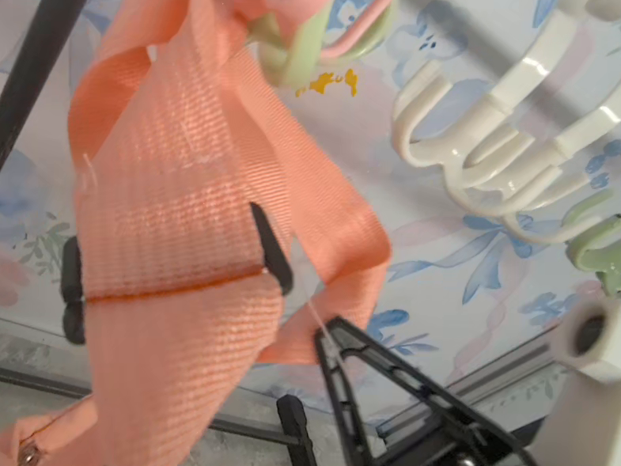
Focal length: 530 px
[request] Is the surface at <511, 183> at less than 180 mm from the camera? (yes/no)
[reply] No.
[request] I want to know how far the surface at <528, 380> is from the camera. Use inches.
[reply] About 37 in.
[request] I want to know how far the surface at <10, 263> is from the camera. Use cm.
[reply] About 52 cm.
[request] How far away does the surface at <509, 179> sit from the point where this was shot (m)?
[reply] About 0.33 m.
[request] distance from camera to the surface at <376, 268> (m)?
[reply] About 0.27 m.
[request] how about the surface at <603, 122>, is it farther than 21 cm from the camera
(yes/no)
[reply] Yes.
